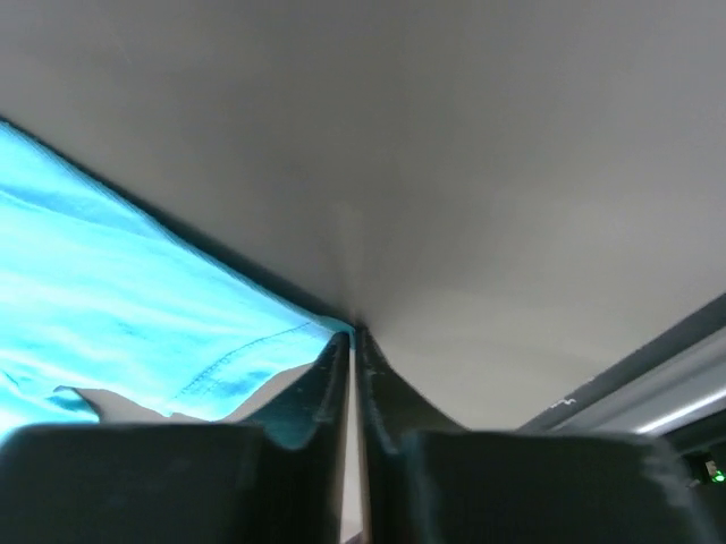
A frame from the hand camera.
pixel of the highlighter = No highlighter visible.
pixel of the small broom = Not in this picture.
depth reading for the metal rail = 0.176 m.
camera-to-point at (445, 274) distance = 0.121 m.
